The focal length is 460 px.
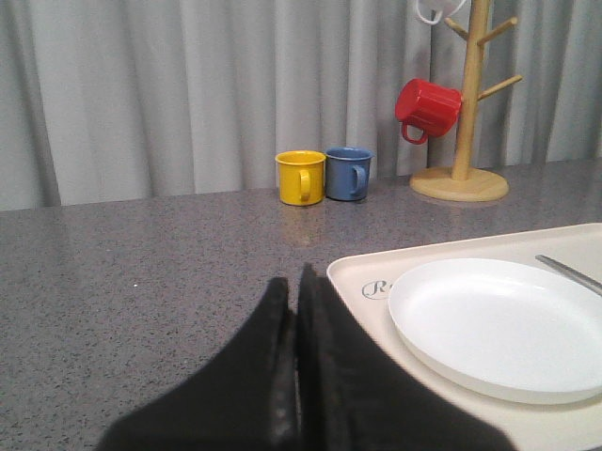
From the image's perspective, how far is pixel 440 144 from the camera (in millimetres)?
836

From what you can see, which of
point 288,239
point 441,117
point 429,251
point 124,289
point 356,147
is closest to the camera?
point 124,289

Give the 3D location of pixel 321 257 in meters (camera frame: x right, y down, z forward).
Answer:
(0.022, 0.062, 0.533)

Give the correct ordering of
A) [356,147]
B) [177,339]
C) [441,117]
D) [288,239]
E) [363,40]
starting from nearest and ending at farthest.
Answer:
1. [177,339]
2. [288,239]
3. [441,117]
4. [363,40]
5. [356,147]

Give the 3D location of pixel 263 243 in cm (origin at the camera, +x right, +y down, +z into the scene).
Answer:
(-4.8, 4.9, 57.5)

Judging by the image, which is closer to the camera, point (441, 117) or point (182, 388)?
point (182, 388)

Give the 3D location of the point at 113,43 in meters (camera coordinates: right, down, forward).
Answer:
(-0.265, -0.226, 0.653)

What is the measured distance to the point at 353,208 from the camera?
685 mm

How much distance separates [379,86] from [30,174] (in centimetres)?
56.4

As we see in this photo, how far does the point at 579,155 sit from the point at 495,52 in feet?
0.928

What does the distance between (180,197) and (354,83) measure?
339mm

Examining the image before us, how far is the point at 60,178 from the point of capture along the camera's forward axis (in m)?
0.697

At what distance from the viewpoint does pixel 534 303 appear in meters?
0.429

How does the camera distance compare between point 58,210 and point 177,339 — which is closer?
point 177,339

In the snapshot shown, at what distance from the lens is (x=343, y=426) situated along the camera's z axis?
0.064 m

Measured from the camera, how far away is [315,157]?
71.5cm

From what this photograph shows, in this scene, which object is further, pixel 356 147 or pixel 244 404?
pixel 356 147

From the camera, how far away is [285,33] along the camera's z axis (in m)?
0.704

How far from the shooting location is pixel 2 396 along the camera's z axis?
336mm

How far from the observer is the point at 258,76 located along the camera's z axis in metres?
0.731

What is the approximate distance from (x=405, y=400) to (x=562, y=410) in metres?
0.312

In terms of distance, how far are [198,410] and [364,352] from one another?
0.104ft

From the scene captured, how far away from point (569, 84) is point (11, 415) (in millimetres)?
927
